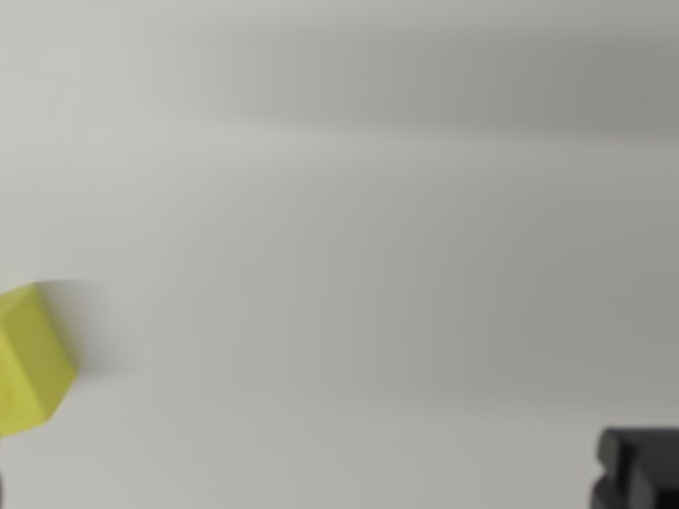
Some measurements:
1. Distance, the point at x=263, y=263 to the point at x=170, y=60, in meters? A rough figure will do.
About 0.11 meters
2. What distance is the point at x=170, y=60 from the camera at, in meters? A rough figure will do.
About 0.36 meters
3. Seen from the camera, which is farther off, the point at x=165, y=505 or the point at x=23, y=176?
The point at x=165, y=505
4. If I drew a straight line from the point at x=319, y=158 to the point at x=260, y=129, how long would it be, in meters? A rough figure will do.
About 0.03 meters
